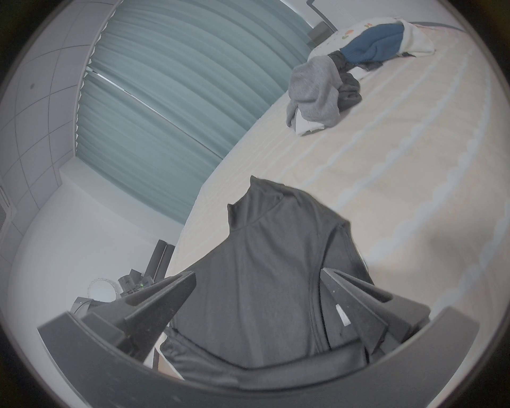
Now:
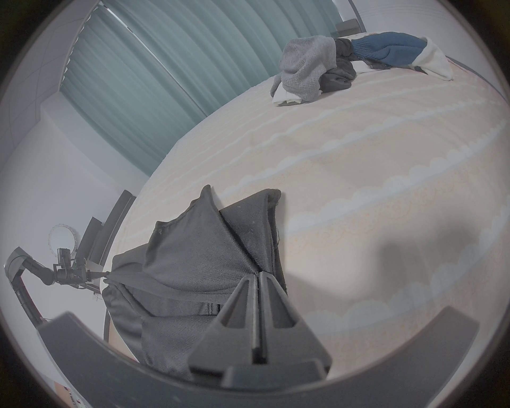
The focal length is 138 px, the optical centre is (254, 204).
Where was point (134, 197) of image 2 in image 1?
[170, 245]
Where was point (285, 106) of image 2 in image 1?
[310, 135]
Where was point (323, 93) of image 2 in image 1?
[341, 113]
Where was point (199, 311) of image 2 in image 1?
[308, 351]
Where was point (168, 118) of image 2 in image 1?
[187, 167]
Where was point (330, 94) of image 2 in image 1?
[347, 112]
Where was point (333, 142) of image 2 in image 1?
[379, 166]
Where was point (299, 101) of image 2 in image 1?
[322, 127]
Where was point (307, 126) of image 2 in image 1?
[346, 154]
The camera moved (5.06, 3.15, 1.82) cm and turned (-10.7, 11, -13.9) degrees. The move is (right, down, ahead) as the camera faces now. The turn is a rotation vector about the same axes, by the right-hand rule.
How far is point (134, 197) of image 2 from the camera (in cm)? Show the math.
In image 1: (170, 245)
Lens distortion: too large to triangulate
Depth ≈ 176.4 cm
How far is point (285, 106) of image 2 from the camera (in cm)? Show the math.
In image 1: (310, 135)
Lens distortion: too large to triangulate
Depth ≈ 26.7 cm
